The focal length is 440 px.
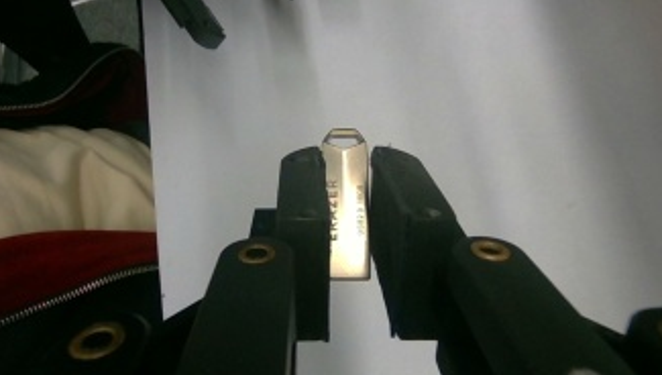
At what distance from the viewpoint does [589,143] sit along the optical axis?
25.7cm

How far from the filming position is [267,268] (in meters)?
0.07

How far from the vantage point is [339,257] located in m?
0.10

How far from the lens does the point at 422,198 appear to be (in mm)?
85

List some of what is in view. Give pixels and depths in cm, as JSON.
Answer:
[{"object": "silver USB stick", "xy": [347, 204], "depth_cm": 9.9}]

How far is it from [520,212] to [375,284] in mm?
91

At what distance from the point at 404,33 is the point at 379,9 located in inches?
1.05

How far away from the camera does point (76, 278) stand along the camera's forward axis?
0.26 metres

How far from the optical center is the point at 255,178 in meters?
0.29

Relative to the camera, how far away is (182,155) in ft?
0.98

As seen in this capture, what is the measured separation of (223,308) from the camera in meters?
0.06

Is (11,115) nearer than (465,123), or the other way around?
(465,123)

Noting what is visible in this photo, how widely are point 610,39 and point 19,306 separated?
381 mm

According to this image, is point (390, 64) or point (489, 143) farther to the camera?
point (390, 64)

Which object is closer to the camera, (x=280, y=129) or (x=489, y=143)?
(x=489, y=143)

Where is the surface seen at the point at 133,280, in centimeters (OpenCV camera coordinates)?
(-12.9, 6.1, 28.4)

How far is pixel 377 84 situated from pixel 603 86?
0.13 metres

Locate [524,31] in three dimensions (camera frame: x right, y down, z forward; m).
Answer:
(0.122, -0.098, 0.284)
